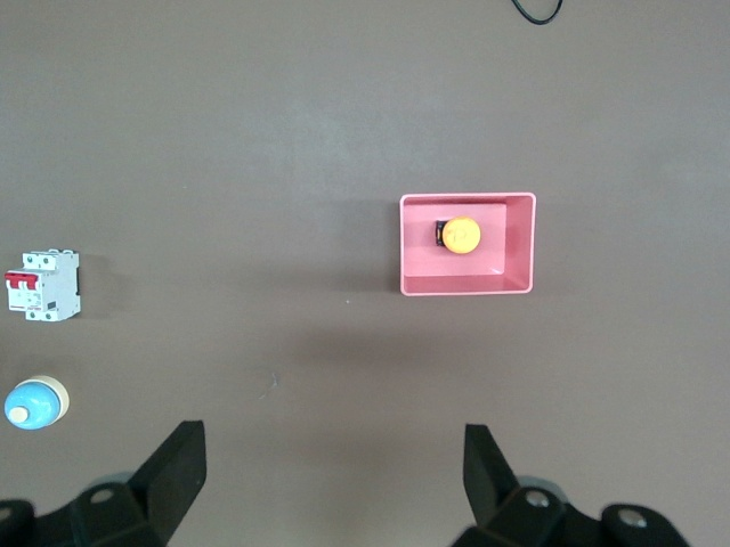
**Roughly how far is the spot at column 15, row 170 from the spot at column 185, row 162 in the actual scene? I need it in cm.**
About 19.9 cm

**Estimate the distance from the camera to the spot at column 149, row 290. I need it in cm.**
About 54.0 cm

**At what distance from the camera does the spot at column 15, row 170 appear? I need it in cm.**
About 51.3 cm

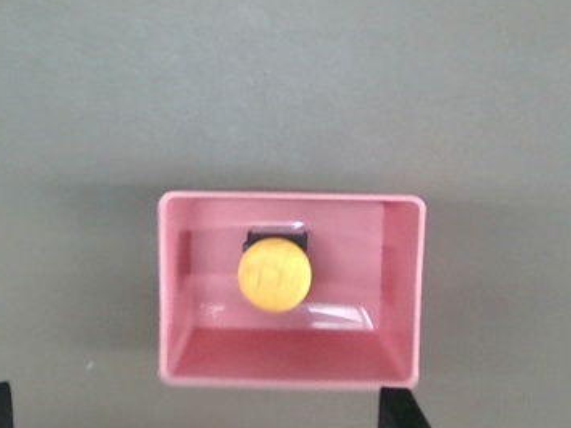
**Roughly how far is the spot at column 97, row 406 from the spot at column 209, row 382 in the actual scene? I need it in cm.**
About 11.9 cm

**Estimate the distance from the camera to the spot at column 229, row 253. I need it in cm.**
About 41.0 cm

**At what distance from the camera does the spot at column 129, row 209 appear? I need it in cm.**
About 40.7 cm

